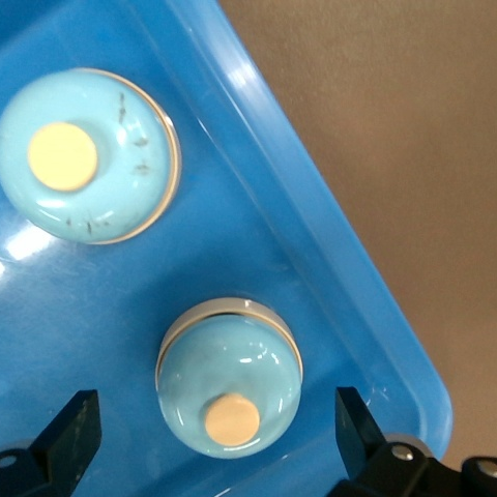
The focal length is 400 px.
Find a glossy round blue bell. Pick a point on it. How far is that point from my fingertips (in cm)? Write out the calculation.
Where the fingertips would meet: pixel (217, 396), depth ≈ 16.4 cm
Glossy round blue bell: pixel (228, 367), depth ≈ 14.8 cm
Forward = object depth − fingertip depth = 14.8 − 16.4 = -1.6 cm
Right of the fingertips ≈ 0.5 cm
Down from the fingertips ≈ -1.7 cm
Total distance = √(forward² + right² + down²) = √((-1.6)² + 0.5² + (-1.7)²) = 2.4 cm
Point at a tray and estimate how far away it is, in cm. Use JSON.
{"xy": [26, 318], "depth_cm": 17.6}
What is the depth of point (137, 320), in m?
0.179
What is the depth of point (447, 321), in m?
0.192
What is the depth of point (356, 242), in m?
0.145
